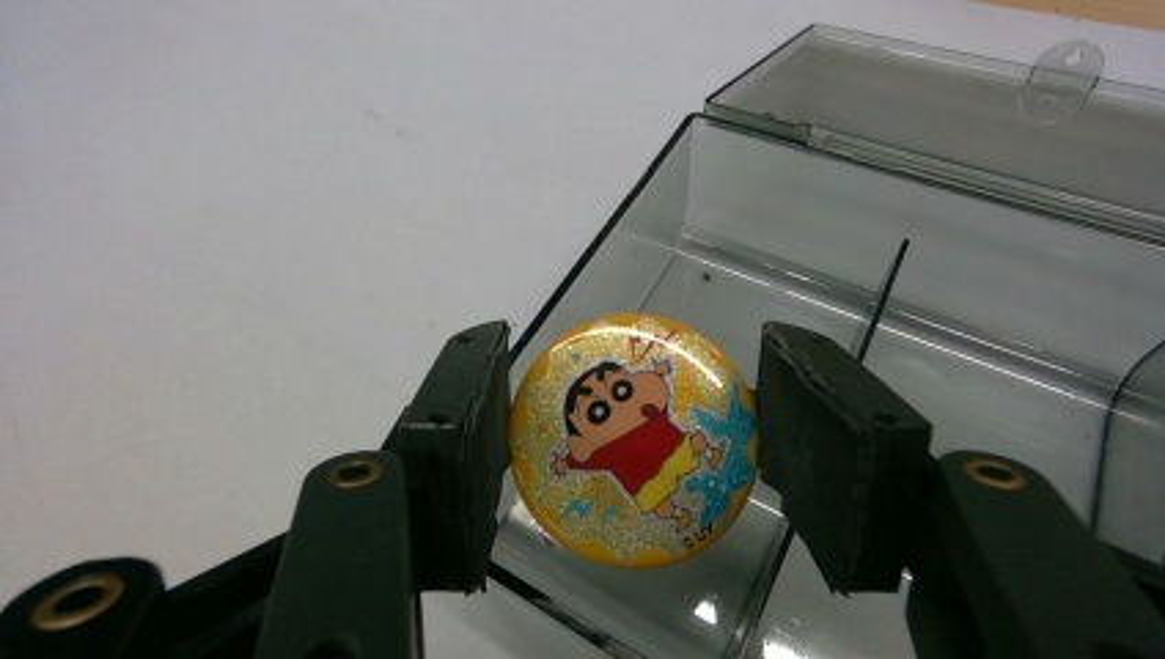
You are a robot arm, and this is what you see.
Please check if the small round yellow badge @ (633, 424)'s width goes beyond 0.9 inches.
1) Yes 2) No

1) Yes

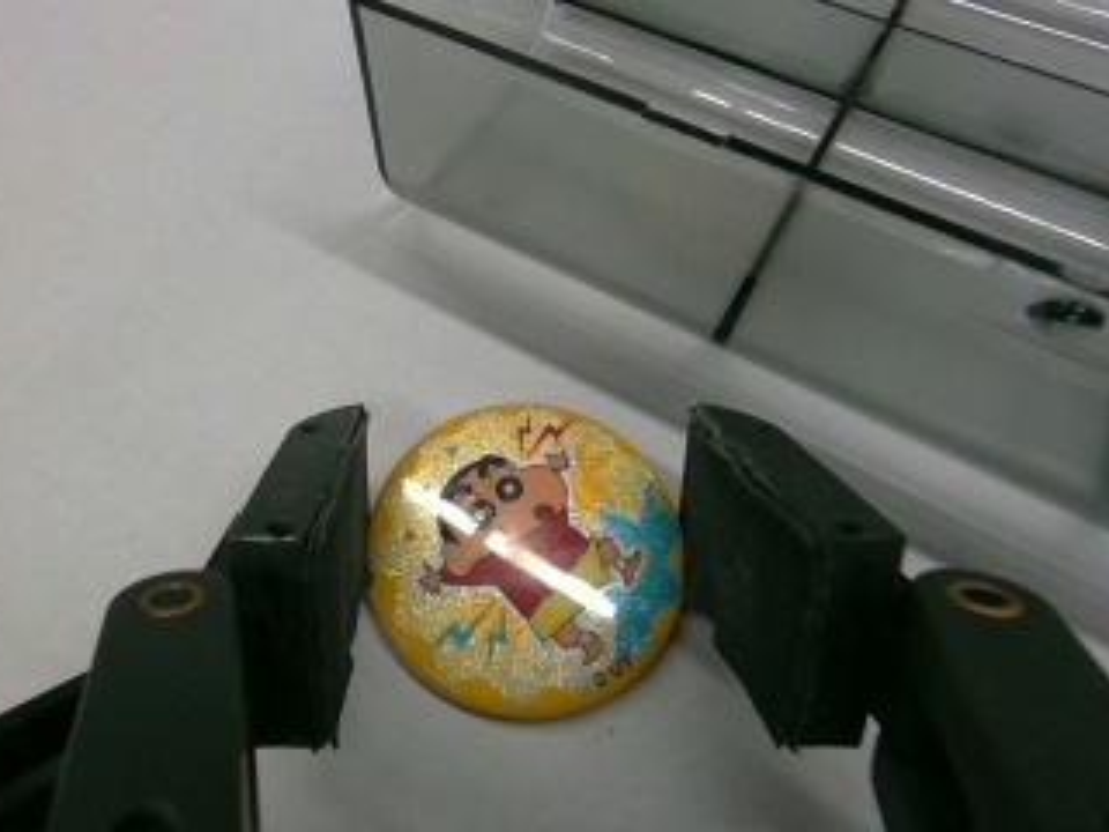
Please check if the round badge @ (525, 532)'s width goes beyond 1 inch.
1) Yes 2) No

1) Yes

